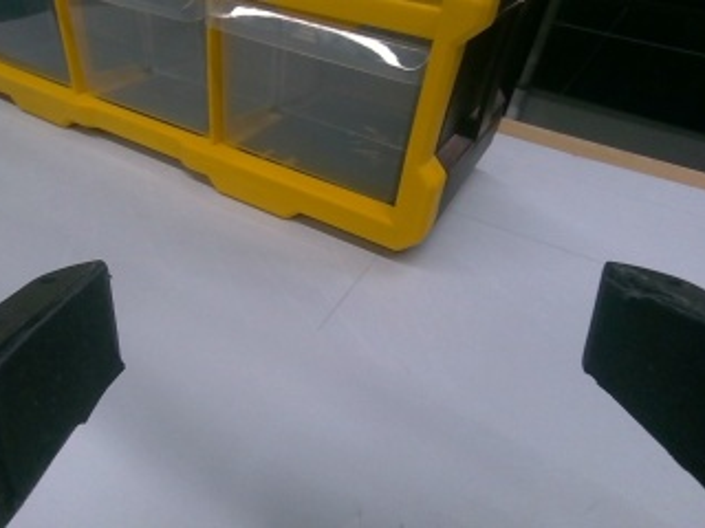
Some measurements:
Seen from the camera, the spot at pixel 192,476 lies at a depth of 0.15 m.
The range from the camera to the spot at pixel 98,496 is 0.14 m.
The spot at pixel 393,496 has a depth from the camera of 0.16 m.
